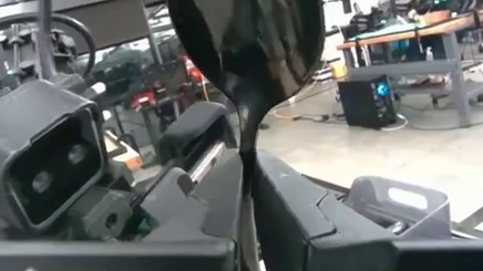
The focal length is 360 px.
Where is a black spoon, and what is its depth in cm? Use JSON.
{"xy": [244, 0], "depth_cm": 11.0}
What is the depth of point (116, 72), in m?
3.847
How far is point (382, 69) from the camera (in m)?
3.281
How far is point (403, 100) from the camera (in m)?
3.707
